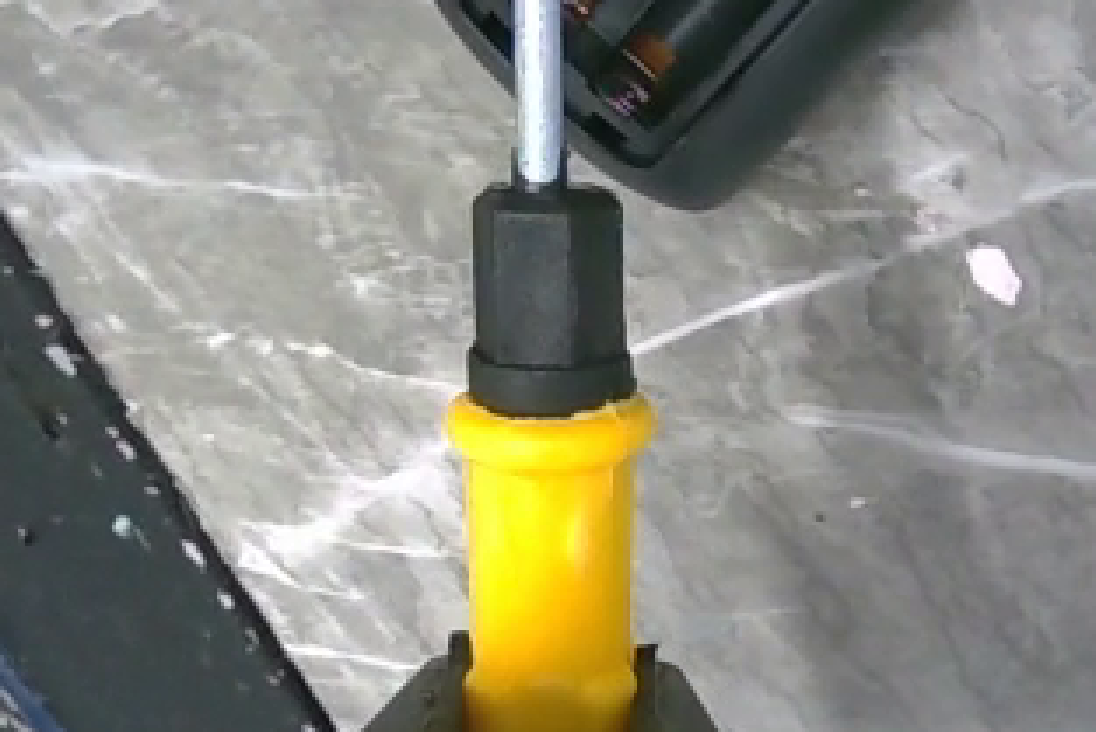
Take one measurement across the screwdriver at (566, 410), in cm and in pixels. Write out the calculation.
Actual size ≈ 1.8 cm
Endpoints: (453, 406), (649, 413)
Size in pixels = √((649 − 453)² + (413 − 406)²) = 196 px
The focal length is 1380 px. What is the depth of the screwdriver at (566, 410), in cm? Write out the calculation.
Depth = focal length × actual size / size in pixels = 1380 × 1.8 / 196 = 12.7 cm
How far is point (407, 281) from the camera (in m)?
0.190
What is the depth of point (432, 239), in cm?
18.5
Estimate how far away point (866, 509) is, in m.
0.190
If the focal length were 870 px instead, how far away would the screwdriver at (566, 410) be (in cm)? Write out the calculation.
Depth = focal length × actual size / size in pixels = 870 × 1.8 / 196 = 8.0 cm
